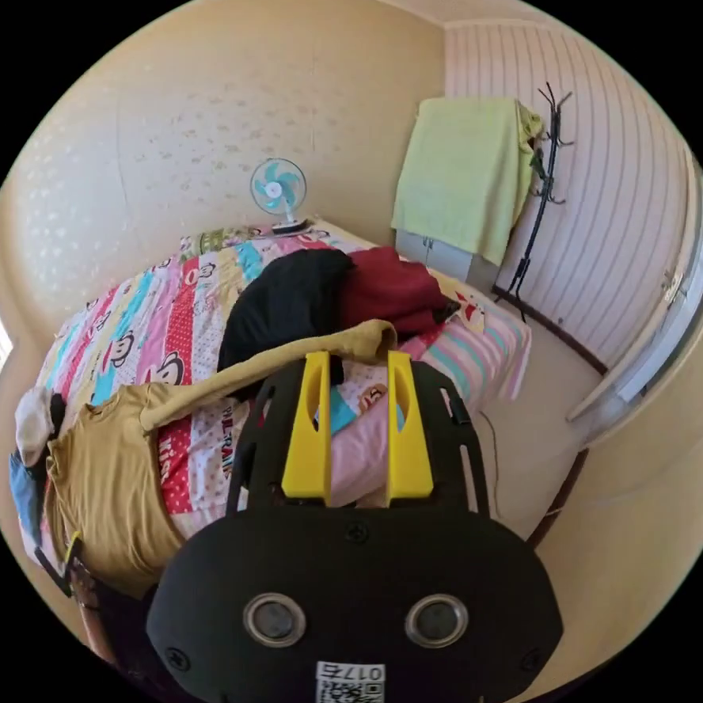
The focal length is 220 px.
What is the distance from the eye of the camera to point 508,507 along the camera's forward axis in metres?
0.750

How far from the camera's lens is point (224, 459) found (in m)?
0.345

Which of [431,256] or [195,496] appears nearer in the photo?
[195,496]

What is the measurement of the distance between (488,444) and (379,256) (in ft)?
3.617

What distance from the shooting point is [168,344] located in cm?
60.3

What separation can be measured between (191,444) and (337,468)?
0.984ft

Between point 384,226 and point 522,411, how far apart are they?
2070 millimetres

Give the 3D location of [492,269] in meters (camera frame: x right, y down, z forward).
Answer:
(1.287, -0.767, 1.729)

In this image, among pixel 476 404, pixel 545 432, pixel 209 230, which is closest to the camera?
pixel 476 404

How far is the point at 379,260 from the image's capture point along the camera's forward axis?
59.7 centimetres

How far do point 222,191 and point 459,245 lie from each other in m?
1.835

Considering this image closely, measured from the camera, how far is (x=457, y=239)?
1.522 m

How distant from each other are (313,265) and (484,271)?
185.2 cm

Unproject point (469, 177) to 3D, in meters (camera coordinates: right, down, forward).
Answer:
(0.846, -1.272, 1.189)

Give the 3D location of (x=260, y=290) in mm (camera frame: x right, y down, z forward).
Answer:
(-197, -134, 451)

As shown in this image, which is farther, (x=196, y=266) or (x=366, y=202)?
(x=366, y=202)

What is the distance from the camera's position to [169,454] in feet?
1.107

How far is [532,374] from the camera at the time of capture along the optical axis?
1.326 metres

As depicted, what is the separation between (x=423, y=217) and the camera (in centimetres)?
173.0

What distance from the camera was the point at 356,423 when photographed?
0.399 meters

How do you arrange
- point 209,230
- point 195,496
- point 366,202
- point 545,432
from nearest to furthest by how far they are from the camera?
1. point 195,496
2. point 545,432
3. point 209,230
4. point 366,202

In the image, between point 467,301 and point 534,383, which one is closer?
point 467,301

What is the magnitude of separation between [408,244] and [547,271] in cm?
138.0
